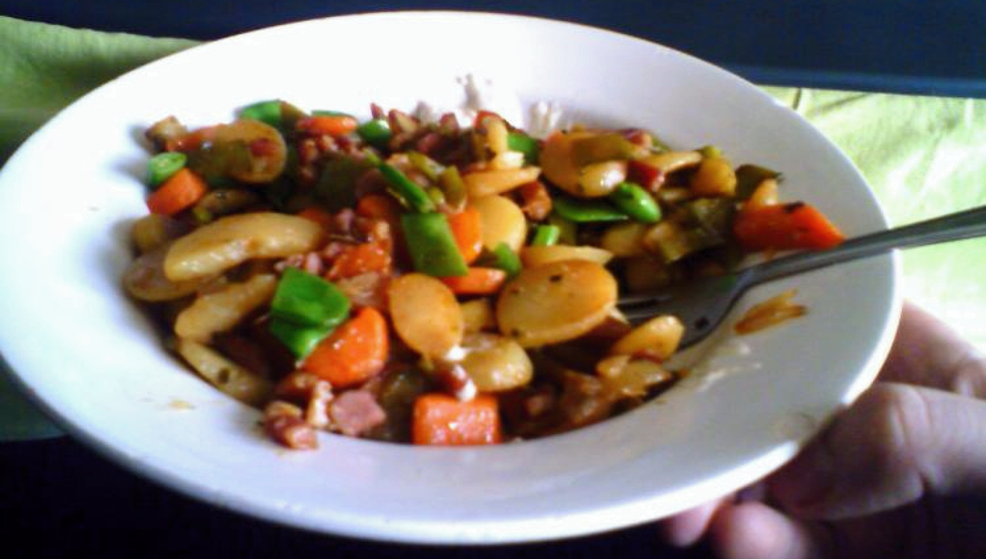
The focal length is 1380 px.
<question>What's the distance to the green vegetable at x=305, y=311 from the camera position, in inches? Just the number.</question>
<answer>12.4</answer>
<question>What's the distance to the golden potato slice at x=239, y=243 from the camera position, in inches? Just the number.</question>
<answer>13.0</answer>
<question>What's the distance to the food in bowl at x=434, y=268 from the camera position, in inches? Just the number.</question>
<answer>13.2</answer>
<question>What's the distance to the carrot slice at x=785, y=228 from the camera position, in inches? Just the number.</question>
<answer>13.7</answer>
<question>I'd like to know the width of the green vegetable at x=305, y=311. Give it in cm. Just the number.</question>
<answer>1.6</answer>
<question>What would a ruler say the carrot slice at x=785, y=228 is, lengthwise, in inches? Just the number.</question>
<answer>1.1</answer>
